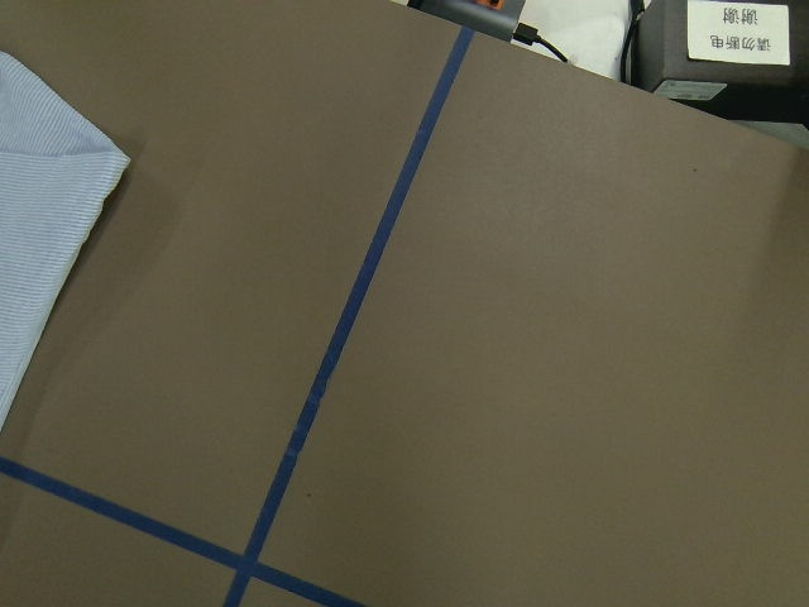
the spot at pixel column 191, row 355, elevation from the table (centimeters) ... 0.0
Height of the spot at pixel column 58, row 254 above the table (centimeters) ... 2.2
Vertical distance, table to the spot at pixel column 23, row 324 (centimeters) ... 1.8
